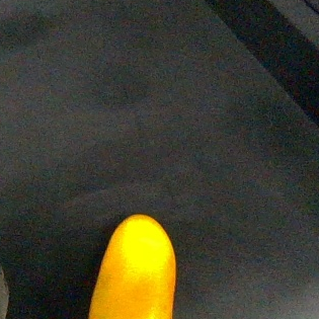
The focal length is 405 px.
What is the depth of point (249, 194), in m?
0.348
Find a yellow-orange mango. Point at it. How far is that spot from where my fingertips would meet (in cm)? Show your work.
Where the fingertips would meet: pixel (162, 274), depth ≈ 10.0 cm
Yellow-orange mango: pixel (131, 306), depth ≈ 25.6 cm
Ahead = object depth - fingertip depth = 25.6 - 10.0 = 15.6 cm
Right of the fingertips ≈ -0.8 cm
Down from the fingertips ≈ 5.5 cm
Straight-line distance = sqrt(ahead^2 + right^2 + down^2) = sqrt(15.6^2 + (-0.8)^2 + 5.5^2) = 16.6 cm
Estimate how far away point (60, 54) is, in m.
0.444
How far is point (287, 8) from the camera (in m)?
0.339
